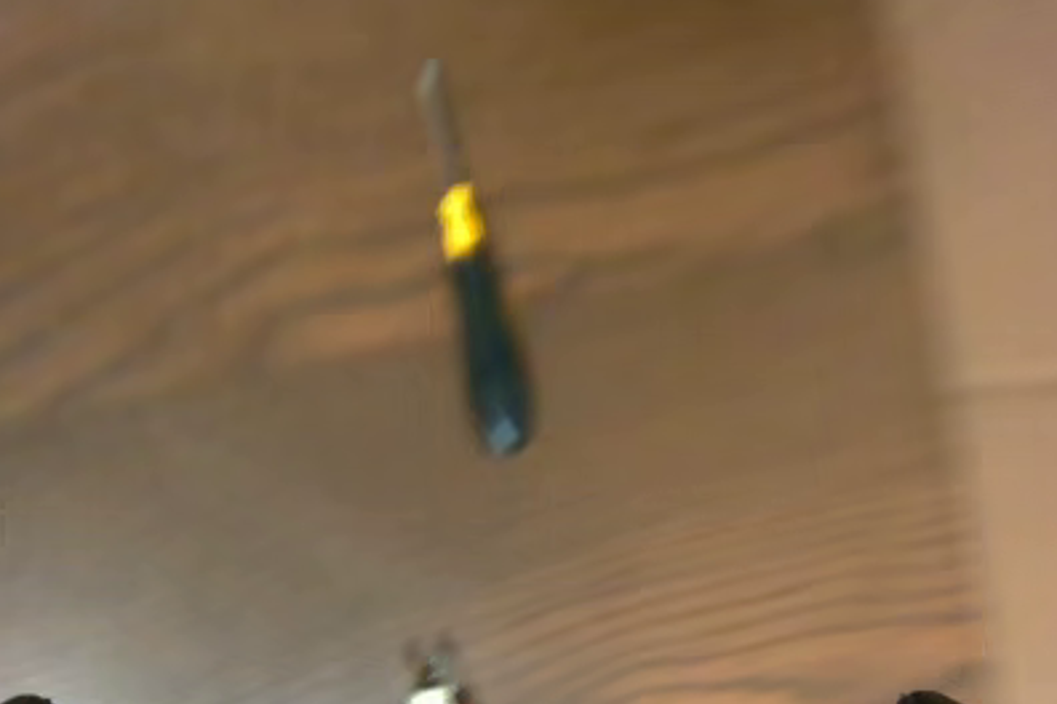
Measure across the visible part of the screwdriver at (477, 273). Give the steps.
Actual span: about 15.2 cm
Endpoints: (441, 66), (510, 454)
Span in the image = sqrt((510 - 441)^2 + (454 - 66)^2) = 394 px
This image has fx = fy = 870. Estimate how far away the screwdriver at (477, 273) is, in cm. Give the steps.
Depth = focal length * actual span / span in the image = 870 * 15.2 / 394 = 33.6 cm
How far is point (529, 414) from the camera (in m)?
0.331
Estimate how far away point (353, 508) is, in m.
0.334
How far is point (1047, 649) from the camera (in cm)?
37.3
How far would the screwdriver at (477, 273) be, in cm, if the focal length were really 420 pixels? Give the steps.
Depth = focal length * actual span / span in the image = 420 * 15.2 / 394 = 16.2 cm
